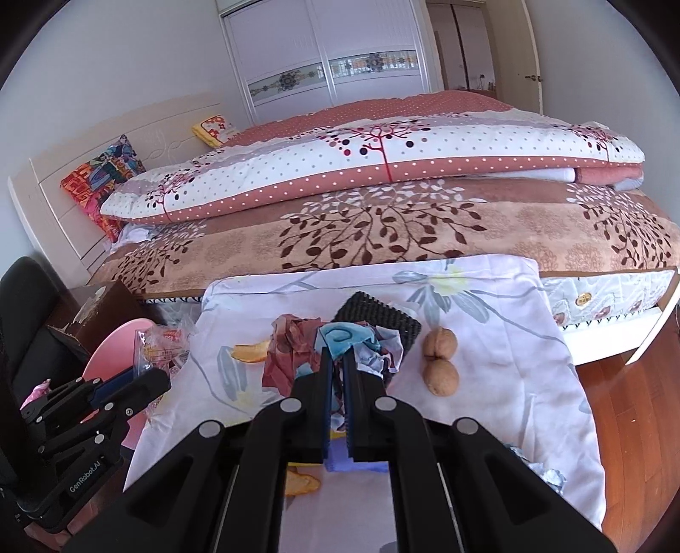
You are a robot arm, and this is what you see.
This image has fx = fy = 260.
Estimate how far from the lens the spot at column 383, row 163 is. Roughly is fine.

Approximately 48 centimeters

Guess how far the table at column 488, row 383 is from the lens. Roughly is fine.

Approximately 21 centimeters

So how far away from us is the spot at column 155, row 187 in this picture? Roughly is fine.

Approximately 66 centimeters

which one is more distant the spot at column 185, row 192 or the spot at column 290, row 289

The spot at column 185, row 192

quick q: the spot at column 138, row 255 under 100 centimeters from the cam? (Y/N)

Y

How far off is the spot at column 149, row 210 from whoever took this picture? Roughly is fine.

Approximately 61 centimeters

